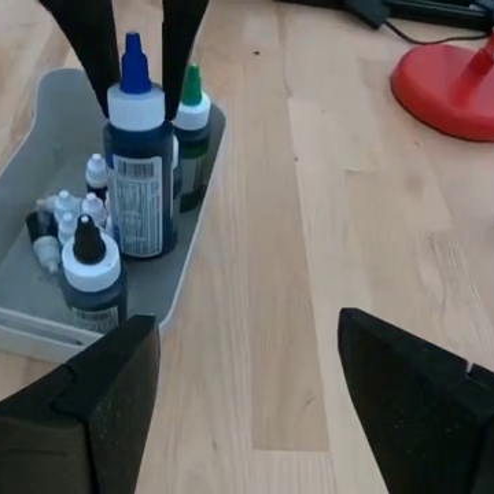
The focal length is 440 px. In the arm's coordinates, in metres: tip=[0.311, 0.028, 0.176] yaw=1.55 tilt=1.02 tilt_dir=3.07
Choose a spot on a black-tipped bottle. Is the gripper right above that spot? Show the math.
Black-tipped bottle: at (92, 280)
Going straight down, the gripper lands at: (195, 473)
Offset right in the image: about -0.056 m
Offset up in the image: about 0.063 m
Image right, in the arm's axes = (cos(yaw), sin(yaw)) = (cos(1.55), sin(1.55)) = (0.021, 1.000)
Image up, in the arm's axes = (-sin(yaw), cos(yaw)) = (-1.000, 0.021)
Move = offset right * image right + offset up * image up = -0.056 * (0.021, 1.000) + 0.063 * (-1.000, 0.021) = (-0.064, -0.055) m
New position = tip + move = (0.311, 0.028) + (-0.064, -0.055) = (0.247, -0.027) m
Distance to move = sqrt((-0.064)^2 + (-0.055)^2) = 0.084 m
Lined up (within 0.02 m)? 0.084 >= 0.02, so no
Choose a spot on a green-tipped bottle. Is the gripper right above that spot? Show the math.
Green-tipped bottle: at (194, 115)
Going straight down, the gripper lands at: (195, 473)
Offset right in the image: about -0.013 m
Offset up in the image: about 0.188 m
Image right, in the arm's axes = (cos(yaw), sin(yaw)) = (cos(1.55), sin(1.55)) = (0.021, 1.000)
Image up, in the arm's axes = (-sin(yaw), cos(yaw)) = (-1.000, 0.021)
Move = offset right * image right + offset up * image up = -0.013 * (0.021, 1.000) + 0.188 * (-1.000, 0.021) = (-0.188, -0.009) m
New position = tip + move = (0.311, 0.028) + (-0.188, -0.009) = (0.123, 0.019) m
Distance to move = sqrt((-0.188)^2 + (-0.009)^2) = 0.188 m
Lined up (within 0.02 m)? 0.188 >= 0.02, so no
